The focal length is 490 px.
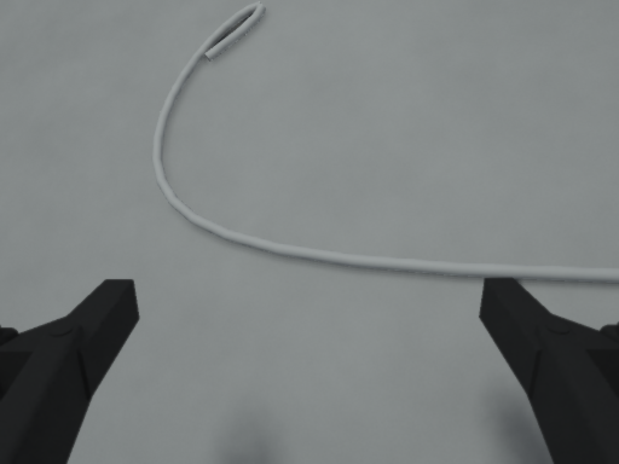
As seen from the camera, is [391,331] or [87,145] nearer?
[391,331]

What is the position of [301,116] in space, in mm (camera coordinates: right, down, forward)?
(-4, -61, 261)

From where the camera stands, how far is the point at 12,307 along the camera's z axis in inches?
10.27

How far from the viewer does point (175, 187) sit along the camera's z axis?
26.4 centimetres

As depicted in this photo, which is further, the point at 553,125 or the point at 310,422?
the point at 553,125

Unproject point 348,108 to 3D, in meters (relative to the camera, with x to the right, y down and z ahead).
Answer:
(0.020, -0.064, 0.254)

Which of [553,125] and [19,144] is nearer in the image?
[553,125]

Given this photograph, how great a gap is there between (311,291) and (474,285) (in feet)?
0.23

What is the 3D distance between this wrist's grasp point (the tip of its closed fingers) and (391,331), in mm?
80

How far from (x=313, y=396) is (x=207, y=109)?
17.1cm

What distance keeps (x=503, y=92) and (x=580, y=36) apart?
0.151 feet

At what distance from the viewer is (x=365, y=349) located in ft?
0.66

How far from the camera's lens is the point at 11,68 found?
1.150 feet

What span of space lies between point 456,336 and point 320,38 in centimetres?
18.3

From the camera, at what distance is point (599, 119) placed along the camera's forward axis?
0.21 m

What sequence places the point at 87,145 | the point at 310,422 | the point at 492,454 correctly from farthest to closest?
1. the point at 87,145
2. the point at 310,422
3. the point at 492,454

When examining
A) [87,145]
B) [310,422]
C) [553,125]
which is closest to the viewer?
[310,422]

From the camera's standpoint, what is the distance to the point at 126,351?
0.23 meters

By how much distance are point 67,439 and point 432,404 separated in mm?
135

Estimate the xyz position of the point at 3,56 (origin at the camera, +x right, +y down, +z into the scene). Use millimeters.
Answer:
(-225, -129, 360)

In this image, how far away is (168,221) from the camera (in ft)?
0.84

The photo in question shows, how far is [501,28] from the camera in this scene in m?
0.25

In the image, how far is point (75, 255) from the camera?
0.865ft

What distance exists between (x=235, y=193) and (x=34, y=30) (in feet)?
0.78

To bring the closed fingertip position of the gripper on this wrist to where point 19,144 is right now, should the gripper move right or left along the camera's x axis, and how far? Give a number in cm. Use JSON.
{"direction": "left", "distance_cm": 18.6}

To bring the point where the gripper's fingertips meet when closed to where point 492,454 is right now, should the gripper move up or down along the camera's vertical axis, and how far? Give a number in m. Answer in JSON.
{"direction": "down", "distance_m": 0.061}

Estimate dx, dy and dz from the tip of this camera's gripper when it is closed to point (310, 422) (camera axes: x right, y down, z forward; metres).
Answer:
(0.000, 0.058, 0.063)
